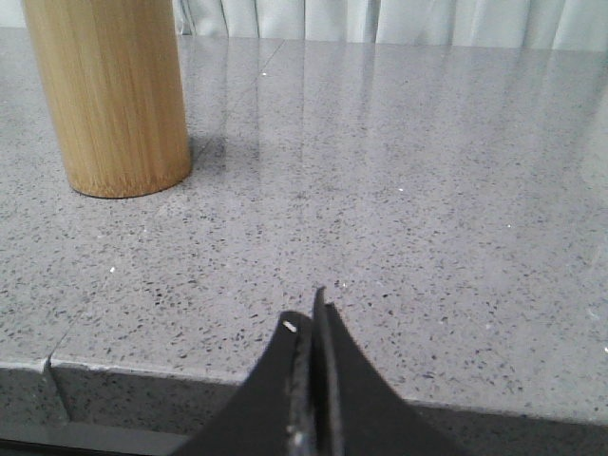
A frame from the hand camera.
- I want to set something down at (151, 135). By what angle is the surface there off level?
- About 89°
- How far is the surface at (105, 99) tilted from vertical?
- About 1°
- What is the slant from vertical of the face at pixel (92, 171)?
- About 0°
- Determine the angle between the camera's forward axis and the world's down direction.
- About 57°
